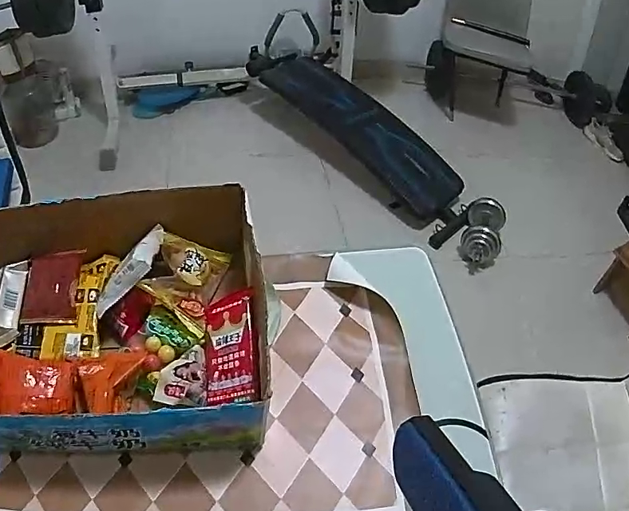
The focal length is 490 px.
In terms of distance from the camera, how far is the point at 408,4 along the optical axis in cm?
164.7

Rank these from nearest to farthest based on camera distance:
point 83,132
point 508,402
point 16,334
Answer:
point 16,334 < point 508,402 < point 83,132

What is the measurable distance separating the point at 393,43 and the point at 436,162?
33.91 inches

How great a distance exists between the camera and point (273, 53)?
6.881 ft

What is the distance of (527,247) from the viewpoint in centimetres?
172.3

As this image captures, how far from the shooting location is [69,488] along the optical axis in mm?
391

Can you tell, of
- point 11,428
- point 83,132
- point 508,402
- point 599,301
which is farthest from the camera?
point 83,132

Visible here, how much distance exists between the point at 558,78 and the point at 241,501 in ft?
9.463

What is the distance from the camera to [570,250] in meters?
1.746

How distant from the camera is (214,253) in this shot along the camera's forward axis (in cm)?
56.3

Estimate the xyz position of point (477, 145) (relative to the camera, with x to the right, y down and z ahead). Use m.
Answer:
(0.752, -0.486, 2.108)

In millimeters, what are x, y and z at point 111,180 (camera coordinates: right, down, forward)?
(-760, -292, 1748)

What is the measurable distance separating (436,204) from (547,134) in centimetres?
108.6

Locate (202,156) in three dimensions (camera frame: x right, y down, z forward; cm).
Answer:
(-43.0, -38.9, 187.6)

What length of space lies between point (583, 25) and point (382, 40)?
1.217 m

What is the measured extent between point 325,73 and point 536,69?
1.344 metres

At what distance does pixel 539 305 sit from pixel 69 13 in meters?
1.946

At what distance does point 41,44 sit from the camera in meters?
1.819

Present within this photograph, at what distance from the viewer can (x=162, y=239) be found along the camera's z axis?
528 mm

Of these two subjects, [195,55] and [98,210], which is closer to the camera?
[98,210]

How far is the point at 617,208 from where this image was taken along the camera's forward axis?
6.476 feet

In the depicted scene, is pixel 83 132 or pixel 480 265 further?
pixel 83 132
